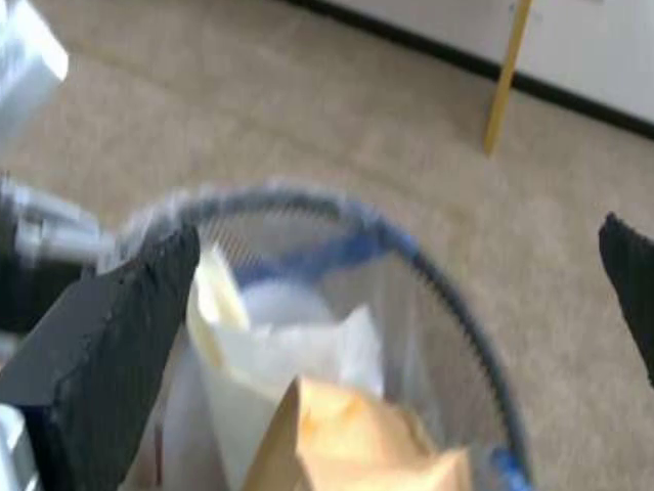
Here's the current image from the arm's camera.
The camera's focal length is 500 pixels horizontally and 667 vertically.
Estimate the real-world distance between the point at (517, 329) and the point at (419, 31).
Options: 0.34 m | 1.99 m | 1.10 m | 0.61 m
1.10 m
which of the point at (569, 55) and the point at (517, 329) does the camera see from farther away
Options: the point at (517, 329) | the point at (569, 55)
the point at (569, 55)
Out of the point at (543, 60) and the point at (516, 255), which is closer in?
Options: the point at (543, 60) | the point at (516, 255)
the point at (516, 255)
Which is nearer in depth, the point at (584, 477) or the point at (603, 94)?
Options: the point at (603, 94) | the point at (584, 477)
the point at (584, 477)
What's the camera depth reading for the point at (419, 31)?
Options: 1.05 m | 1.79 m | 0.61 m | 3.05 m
1.79 m
